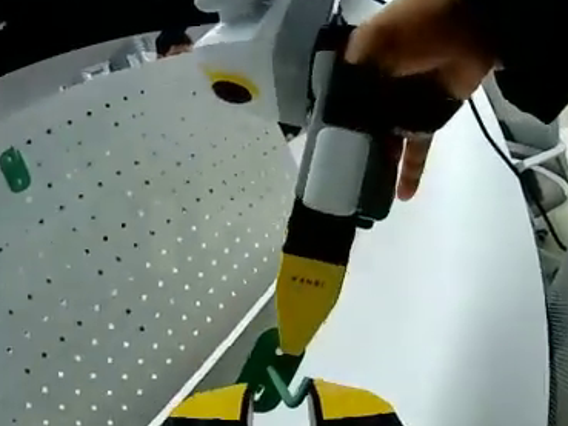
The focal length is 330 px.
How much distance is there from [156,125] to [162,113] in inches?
0.79

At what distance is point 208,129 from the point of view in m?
0.427

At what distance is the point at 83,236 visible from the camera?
0.282 metres

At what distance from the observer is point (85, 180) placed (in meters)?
0.290

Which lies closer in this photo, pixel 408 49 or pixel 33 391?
pixel 408 49

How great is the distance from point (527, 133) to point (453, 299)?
3.427 ft

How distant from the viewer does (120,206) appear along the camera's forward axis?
0.318 metres

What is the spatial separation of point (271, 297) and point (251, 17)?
0.393 metres

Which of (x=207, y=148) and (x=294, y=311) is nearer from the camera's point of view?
(x=294, y=311)

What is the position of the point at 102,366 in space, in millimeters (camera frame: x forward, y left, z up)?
(269, 186, -155)

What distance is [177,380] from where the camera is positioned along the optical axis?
0.331 m

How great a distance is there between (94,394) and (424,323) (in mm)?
344

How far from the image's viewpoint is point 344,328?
338 mm

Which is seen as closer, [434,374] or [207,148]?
[434,374]

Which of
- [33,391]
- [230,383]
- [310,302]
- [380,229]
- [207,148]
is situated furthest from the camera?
[380,229]

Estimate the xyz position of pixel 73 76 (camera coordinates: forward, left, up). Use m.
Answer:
(2.459, 2.010, 1.358)

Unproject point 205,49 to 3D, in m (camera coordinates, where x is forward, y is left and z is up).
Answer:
(0.142, 0.037, 0.080)

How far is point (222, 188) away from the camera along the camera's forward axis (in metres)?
0.432

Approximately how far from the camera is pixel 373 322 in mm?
326

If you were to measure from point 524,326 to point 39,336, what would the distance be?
44.4 centimetres

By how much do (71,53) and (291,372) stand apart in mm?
3552

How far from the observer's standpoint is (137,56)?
2475mm

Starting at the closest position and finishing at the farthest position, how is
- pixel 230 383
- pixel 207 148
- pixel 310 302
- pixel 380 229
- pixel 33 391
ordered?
pixel 310 302 → pixel 33 391 → pixel 230 383 → pixel 207 148 → pixel 380 229
